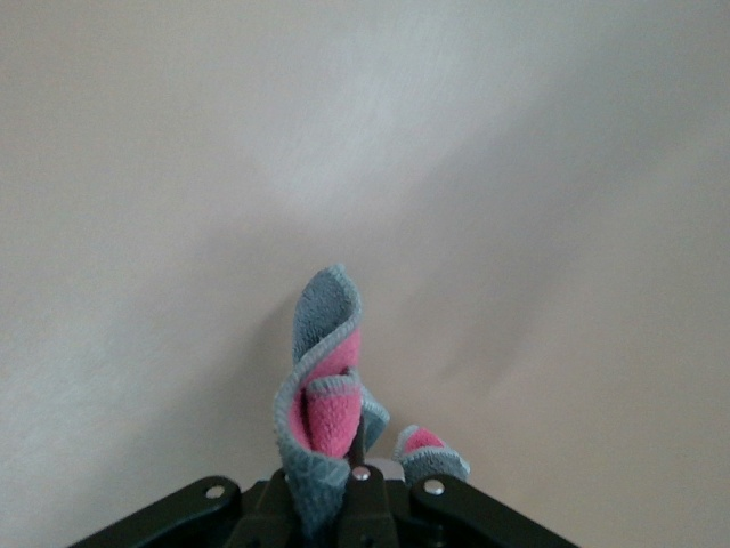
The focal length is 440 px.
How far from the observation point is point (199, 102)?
0.262 m

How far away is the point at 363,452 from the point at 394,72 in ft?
0.739

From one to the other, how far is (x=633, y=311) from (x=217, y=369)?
290mm

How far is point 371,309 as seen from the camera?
0.292 metres

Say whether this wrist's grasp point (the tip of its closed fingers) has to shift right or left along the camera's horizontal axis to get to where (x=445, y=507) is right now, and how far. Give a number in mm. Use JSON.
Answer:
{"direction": "right", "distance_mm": 29}

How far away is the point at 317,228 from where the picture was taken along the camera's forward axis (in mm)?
281

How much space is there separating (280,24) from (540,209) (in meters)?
0.200

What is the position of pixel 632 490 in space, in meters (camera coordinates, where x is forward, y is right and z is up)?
(0.333, 0.201, -0.163)

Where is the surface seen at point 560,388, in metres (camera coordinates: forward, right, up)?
(0.315, 0.138, -0.081)

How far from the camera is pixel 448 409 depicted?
30.9cm

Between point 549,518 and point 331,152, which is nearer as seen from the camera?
point 331,152

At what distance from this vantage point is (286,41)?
0.262m

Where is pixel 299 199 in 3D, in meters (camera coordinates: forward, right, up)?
(0.277, -0.043, 0.048)

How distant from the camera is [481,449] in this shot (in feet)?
1.037

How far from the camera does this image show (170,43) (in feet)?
0.839

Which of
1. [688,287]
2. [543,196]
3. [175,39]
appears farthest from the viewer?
[688,287]

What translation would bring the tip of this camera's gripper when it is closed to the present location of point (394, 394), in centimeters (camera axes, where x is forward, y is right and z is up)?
(13.9, 2.9, -2.2)

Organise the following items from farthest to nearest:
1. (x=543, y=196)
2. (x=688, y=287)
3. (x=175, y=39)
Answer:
(x=688, y=287) > (x=543, y=196) > (x=175, y=39)

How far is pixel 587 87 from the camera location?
0.284m

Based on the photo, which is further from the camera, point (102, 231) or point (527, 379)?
point (527, 379)

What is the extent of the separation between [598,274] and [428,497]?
252 mm

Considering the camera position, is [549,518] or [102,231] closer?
[102,231]

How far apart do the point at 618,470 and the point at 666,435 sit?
4.5cm

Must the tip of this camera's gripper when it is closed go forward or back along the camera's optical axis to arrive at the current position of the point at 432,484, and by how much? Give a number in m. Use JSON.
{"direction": "back", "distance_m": 0.055}

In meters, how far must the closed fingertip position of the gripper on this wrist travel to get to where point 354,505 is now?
0.065

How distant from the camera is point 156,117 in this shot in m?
0.261

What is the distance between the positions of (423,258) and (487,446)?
0.145 meters
